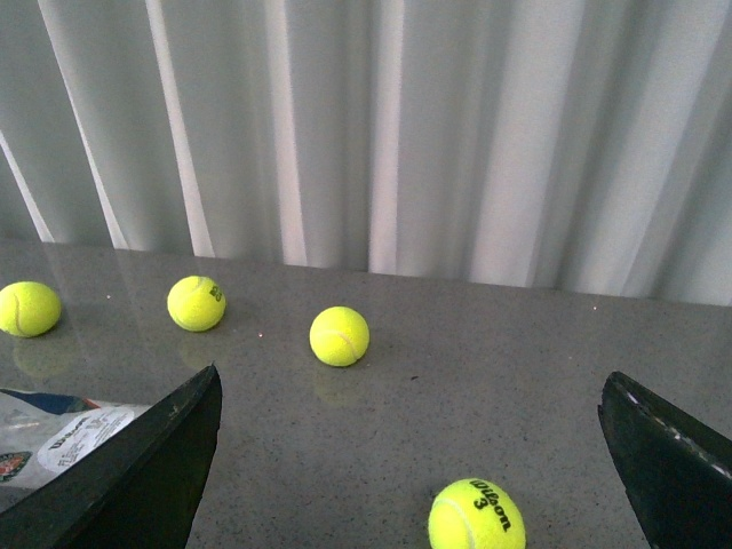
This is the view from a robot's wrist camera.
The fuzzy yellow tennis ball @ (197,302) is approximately 0.07 m in width.
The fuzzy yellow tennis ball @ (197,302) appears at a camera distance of 0.55 m.
